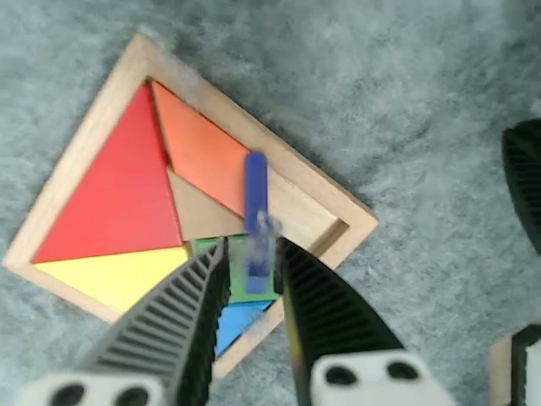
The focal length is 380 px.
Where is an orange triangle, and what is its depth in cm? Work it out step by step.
Position in the image: (199, 147)
Endpoints: (179, 176), (215, 125)
Size in pixels = sqrt((215 - 179)**2 + (176 - 125)**2) = 62 px
Actual size ~ 2.4 cm
Depth = focal length * actual size / size in pixels = 380 * 2.4 / 62 = 14.7 cm
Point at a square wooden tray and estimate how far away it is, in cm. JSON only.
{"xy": [342, 227], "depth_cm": 15.8}
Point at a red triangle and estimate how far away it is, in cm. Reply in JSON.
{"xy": [118, 198], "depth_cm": 14.9}
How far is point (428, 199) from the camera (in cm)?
15.1
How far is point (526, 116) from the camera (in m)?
0.133
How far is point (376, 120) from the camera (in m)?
0.134
